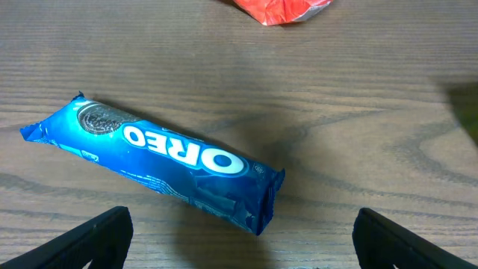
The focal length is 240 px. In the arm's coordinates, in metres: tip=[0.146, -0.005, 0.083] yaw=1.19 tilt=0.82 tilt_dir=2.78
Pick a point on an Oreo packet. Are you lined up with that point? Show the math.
Oreo packet: at (180, 165)
Going straight down, the gripper lands at: (239, 223)
Error right in the image: about -0.040 m
Error up in the image: about 0.036 m
Image right, in the arm's axes = (cos(yaw), sin(yaw)) = (cos(1.19), sin(1.19)) = (0.372, 0.928)
Image up, in the arm's axes = (-sin(yaw), cos(yaw)) = (-0.928, 0.372)
Move = error right * image right + error up * image up = -0.040 * (0.372, 0.928) + 0.036 * (-0.928, 0.372) = (-0.048, -0.024) m
New position = tip + move = (0.146, -0.005) + (-0.048, -0.024) = (0.098, -0.029) m
Distance to move = sqrt((-0.048)^2 + (-0.024)^2) = 0.054 m
Lined up (within 0.02 m)? 0.054 >= 0.02, so no
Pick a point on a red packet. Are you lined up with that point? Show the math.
Red packet: at (274, 12)
Going straight down, the gripper lands at: (239, 223)
Error right in the image: about 0.032 m
Error up in the image: about 0.196 m
Image right, in the arm's axes = (cos(yaw), sin(yaw)) = (cos(1.19), sin(1.19)) = (0.372, 0.928)
Image up, in the arm's axes = (-sin(yaw), cos(yaw)) = (-0.928, 0.372)
Move = error right * image right + error up * image up = 0.032 * (0.372, 0.928) + 0.196 * (-0.928, 0.372) = (-0.170, 0.103) m
New position = tip + move = (0.146, -0.005) + (-0.170, 0.103) = (-0.024, 0.098) m
Distance to move = sqrt((-0.170)^2 + 0.103^2) = 0.199 m
Lined up (within 0.02 m)? 0.199 >= 0.02, so no
